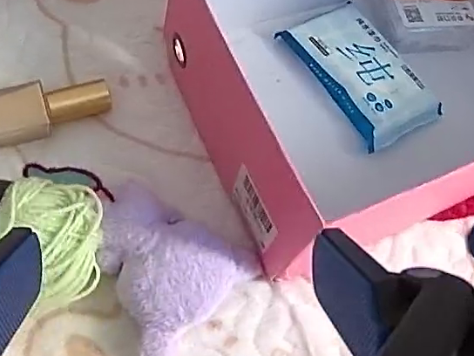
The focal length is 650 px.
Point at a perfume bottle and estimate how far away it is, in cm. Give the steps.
Pixel: (12, 115)
Opposite edges: (27, 83), (39, 138)
Size in pixels = √((39 − 27)² + (138 − 83)²) = 56 px
True size ≈ 3.8 cm
Distance = focal length × true size ÷ size in pixels = 650 × 3.8 ÷ 56 = 44.1 cm
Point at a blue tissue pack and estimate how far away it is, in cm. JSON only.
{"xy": [341, 49], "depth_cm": 49.3}
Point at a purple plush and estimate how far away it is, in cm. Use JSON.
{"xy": [172, 269], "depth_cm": 37.4}
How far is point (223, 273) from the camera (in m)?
0.381
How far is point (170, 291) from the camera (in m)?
0.368
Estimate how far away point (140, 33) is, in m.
0.503
